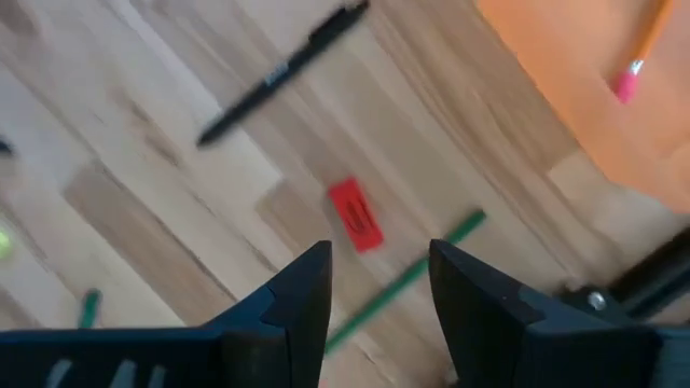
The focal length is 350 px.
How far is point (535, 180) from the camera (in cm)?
23.3
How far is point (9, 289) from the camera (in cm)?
26.3
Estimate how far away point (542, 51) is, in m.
0.220
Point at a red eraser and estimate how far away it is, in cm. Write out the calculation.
Location: (356, 213)
Endpoints: (339, 182), (373, 249)
Size in the image = √((373 - 339)² + (249 - 182)²) = 75 px
Physical size ≈ 5.1 cm
Depth = focal length × physical size / size in the image = 350 × 5.1 / 75 = 23.8 cm
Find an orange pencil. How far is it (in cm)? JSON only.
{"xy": [636, 49], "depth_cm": 21.7}
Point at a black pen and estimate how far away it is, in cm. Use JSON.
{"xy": [283, 73], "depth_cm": 22.9}
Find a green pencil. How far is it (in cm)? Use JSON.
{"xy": [404, 282], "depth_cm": 24.7}
